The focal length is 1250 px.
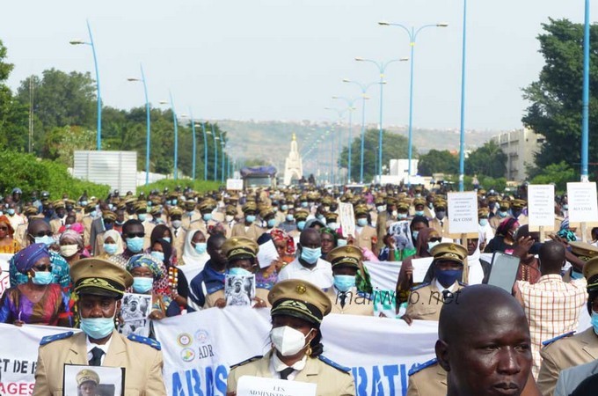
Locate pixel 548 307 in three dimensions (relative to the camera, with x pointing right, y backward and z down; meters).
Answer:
(1.60, -8.01, 0.70)

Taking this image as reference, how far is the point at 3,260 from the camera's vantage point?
43.5 feet

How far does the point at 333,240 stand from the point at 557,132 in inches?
2254

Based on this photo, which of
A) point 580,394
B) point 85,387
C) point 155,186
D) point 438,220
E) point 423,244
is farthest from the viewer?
point 155,186

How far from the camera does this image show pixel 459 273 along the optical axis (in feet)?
28.8

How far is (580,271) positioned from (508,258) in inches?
70.8

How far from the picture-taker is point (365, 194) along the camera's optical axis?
5525 centimetres

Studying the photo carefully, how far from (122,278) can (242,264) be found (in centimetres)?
321

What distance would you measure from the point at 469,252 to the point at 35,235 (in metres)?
4.65

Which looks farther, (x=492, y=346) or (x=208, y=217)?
(x=208, y=217)

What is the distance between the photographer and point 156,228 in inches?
527

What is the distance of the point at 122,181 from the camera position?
5009 centimetres

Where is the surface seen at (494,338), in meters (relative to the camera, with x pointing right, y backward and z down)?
(0.47, -3.00, 0.34)

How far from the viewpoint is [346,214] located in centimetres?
1948

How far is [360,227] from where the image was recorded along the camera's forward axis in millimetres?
20703

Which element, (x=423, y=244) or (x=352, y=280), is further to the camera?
(x=423, y=244)

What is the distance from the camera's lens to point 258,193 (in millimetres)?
53344

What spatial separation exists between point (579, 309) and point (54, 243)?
280 inches

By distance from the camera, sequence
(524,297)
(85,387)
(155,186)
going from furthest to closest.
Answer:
(155,186) → (524,297) → (85,387)

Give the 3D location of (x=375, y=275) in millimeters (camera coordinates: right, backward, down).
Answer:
(877, -14219, 887)

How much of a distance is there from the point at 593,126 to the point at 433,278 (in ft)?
199

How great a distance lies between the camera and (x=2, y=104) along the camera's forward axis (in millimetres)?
54062
